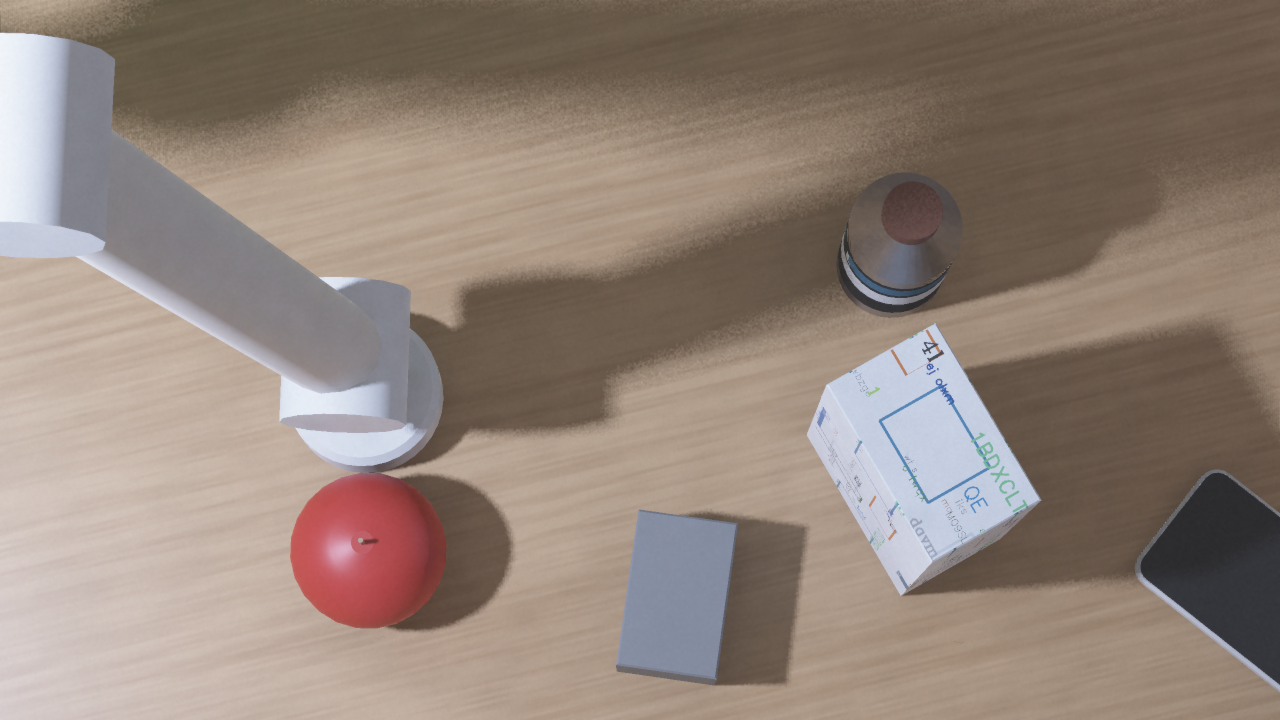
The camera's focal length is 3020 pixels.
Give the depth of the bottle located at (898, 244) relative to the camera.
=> 1.53 m.
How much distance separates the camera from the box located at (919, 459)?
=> 1.46 m.
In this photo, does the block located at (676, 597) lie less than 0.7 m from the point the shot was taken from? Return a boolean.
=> False
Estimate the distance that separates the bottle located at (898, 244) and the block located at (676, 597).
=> 0.22 m.
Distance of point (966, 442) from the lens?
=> 1.46 m.
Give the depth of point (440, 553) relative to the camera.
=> 1.57 m.
